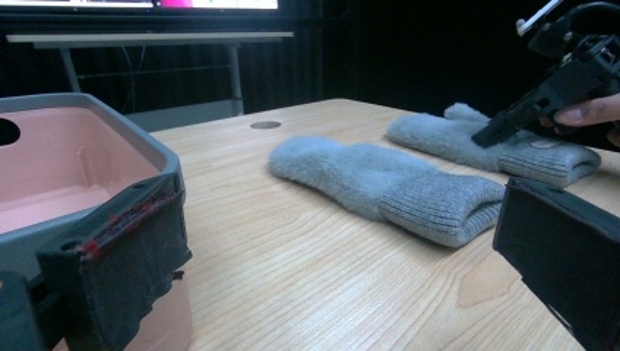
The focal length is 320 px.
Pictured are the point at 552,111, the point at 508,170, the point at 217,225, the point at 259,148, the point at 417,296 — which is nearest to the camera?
the point at 417,296

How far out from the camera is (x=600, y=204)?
269 mm

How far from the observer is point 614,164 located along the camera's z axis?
349 mm

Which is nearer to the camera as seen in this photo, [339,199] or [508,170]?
[339,199]

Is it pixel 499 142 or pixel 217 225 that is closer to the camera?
pixel 217 225

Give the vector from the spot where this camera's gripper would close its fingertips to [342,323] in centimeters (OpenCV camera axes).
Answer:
(0.7, 6.8, 4.9)

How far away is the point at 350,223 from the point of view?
249 mm

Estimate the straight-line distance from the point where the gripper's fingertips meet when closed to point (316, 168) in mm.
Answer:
168

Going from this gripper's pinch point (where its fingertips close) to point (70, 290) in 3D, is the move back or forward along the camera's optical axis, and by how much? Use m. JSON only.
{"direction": "back", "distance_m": 0.061}

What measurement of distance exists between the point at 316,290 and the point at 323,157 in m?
0.130

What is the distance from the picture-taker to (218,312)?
17.0cm

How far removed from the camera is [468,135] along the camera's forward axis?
35.9cm

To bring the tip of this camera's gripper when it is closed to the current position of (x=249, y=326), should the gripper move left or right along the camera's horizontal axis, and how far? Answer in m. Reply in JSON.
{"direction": "left", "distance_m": 0.041}

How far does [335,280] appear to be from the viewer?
0.192 m

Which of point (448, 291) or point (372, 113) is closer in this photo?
point (448, 291)

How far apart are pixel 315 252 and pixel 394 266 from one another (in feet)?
0.172

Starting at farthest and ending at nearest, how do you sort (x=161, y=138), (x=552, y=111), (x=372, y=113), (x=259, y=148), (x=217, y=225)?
(x=372, y=113)
(x=161, y=138)
(x=259, y=148)
(x=552, y=111)
(x=217, y=225)

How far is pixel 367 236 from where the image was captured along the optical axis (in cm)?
23.3

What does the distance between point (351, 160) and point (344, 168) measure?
21 millimetres

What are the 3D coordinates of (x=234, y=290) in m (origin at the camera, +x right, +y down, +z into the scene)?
(-0.044, 0.067, 0.184)

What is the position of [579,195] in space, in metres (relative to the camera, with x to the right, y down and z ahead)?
(0.244, 0.018, 0.285)

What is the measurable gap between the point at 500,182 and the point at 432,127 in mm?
106

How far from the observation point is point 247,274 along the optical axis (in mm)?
197

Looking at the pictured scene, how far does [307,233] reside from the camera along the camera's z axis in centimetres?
23.7

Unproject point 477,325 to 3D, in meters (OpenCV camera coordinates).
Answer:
(0.085, 0.076, 0.160)

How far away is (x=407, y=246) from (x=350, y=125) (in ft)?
1.057

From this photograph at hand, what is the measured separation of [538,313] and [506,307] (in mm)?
15
